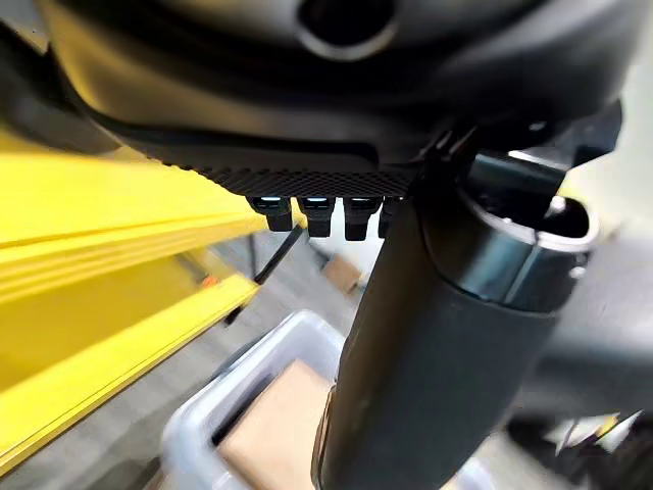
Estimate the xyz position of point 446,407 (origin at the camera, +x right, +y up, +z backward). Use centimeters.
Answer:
(2.3, -3.3, -6.8)

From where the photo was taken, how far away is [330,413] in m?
0.097

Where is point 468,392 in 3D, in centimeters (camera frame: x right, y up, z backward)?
(2.6, -2.8, -6.5)

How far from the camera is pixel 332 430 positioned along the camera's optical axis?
9.3 cm

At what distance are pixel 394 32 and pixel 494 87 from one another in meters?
0.018

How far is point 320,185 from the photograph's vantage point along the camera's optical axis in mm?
79

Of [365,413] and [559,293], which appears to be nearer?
[559,293]

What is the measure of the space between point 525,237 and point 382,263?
0.029 meters

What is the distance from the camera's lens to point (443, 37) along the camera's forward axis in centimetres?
4.5

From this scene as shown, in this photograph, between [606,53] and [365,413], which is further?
[365,413]

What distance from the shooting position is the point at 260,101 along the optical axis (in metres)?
0.053

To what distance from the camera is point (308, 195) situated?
8.9 cm

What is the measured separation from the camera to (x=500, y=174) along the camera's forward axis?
0.052 meters

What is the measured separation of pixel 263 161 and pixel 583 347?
10.4 cm

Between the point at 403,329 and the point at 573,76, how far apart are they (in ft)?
0.163

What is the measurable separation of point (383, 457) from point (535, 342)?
0.051 metres

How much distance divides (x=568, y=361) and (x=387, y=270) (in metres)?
0.072

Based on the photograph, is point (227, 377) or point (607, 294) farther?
point (227, 377)

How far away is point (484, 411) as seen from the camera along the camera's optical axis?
0.220 ft

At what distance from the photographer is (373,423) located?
75mm

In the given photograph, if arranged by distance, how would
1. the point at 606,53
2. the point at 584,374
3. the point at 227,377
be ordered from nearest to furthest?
the point at 606,53 → the point at 584,374 → the point at 227,377

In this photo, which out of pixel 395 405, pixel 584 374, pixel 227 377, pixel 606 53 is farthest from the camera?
pixel 227 377

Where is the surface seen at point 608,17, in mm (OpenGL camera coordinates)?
(37, 33, -42)
